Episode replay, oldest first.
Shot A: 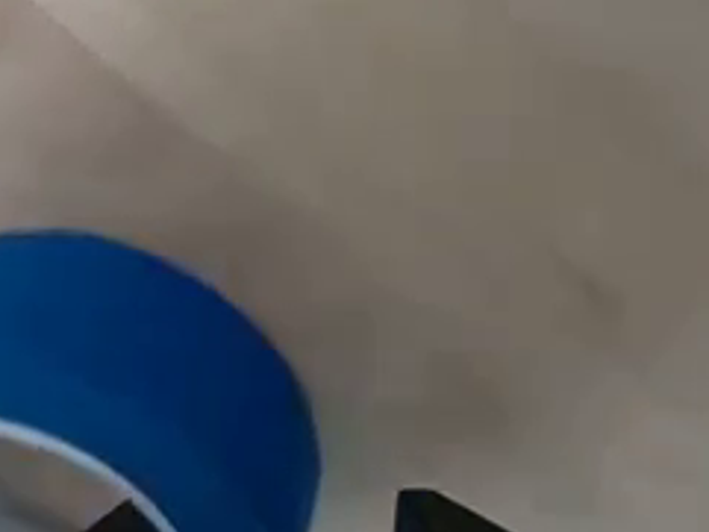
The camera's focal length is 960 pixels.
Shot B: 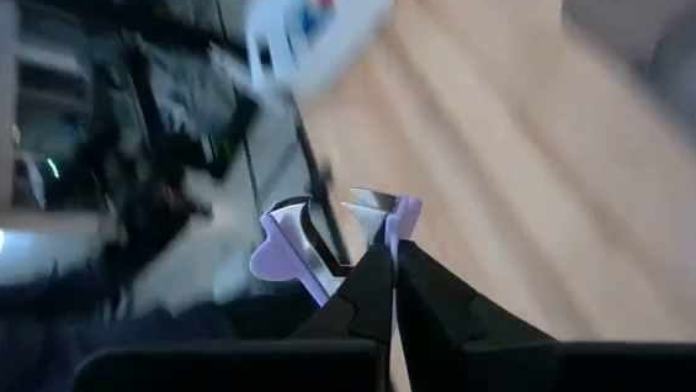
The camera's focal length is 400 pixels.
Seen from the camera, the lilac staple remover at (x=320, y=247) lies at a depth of 13.2 cm.
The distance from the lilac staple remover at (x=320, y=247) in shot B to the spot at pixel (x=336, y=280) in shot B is 1.2 cm.
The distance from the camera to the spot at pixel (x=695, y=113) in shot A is 9.2 cm.
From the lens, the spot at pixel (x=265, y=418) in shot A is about 10.2 cm away.
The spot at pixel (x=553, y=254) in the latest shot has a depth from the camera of 25.6 cm.
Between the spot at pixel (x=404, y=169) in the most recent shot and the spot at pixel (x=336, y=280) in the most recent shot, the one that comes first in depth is the spot at pixel (x=336, y=280) in the most recent shot.
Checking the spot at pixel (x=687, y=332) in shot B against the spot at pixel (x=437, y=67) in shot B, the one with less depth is the spot at pixel (x=687, y=332) in shot B.
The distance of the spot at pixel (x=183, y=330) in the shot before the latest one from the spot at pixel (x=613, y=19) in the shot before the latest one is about 4.9 cm.
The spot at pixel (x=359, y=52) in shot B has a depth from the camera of 45.3 cm.
